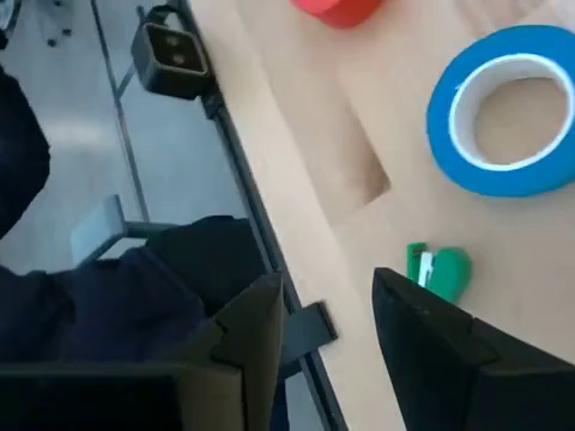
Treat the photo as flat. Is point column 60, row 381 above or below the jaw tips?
below
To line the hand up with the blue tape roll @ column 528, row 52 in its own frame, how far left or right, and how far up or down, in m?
right 0.075, then up 0.063
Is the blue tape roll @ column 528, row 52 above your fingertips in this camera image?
yes
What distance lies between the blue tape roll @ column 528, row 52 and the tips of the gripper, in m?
0.111
